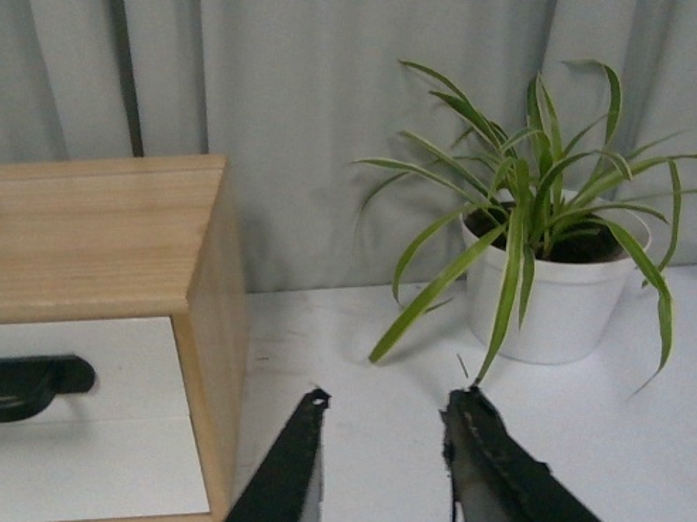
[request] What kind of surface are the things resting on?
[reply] A flat white surface
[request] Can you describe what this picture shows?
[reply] A gripper's two dark fingers point toward a white surface with a wooden drawer unit on the left and a leafy green plant in a white pot on the right, in front of a pale grey curtain.
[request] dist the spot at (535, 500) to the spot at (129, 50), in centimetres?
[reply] 55.9cm.
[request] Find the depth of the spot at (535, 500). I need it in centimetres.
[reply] 7.2cm.
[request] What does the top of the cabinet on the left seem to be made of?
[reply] Light-coloured wood
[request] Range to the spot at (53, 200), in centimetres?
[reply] 43.7cm.
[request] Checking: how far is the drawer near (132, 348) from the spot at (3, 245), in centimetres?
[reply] 13.0cm.
